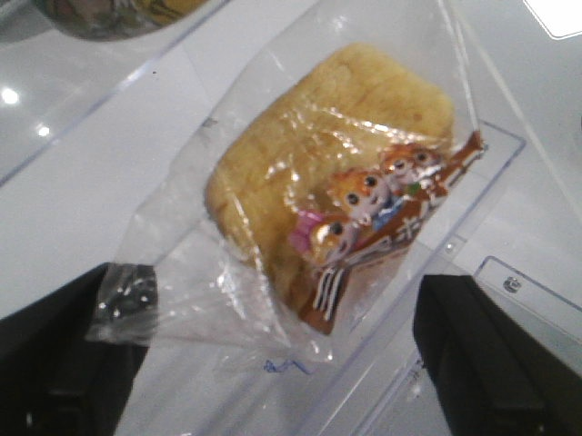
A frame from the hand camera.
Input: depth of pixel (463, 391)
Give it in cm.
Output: around 8.0 cm
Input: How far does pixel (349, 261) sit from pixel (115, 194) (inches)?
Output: around 11.7 in
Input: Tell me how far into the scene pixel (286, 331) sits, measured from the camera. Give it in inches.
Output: around 3.9 in
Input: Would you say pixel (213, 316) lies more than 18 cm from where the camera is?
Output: nope
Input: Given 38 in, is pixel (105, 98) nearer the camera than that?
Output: yep
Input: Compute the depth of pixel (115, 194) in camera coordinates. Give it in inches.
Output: around 14.1 in
